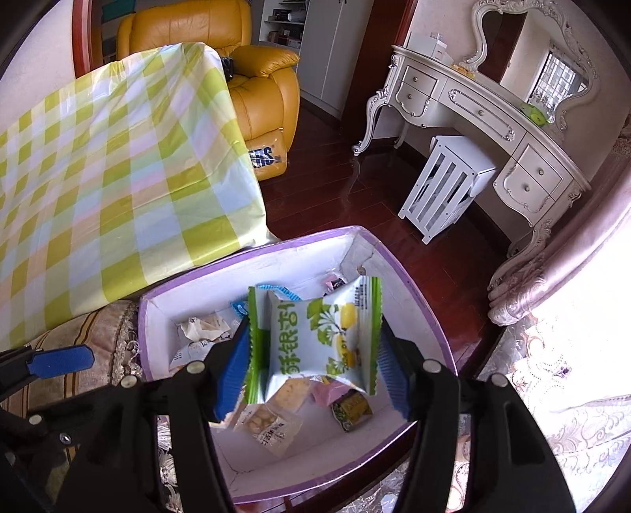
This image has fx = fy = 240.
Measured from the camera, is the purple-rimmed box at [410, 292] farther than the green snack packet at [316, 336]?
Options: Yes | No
Yes

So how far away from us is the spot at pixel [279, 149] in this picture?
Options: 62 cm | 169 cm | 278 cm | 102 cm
102 cm

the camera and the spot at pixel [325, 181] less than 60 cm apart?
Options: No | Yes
No

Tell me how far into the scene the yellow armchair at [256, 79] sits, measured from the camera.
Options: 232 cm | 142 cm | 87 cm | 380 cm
87 cm

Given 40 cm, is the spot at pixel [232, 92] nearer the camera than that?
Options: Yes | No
No

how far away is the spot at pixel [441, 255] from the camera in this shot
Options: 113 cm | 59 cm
113 cm

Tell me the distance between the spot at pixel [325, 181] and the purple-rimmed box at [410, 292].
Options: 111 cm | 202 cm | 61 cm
111 cm

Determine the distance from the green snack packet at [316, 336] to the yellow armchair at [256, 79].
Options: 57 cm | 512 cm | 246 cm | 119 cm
119 cm

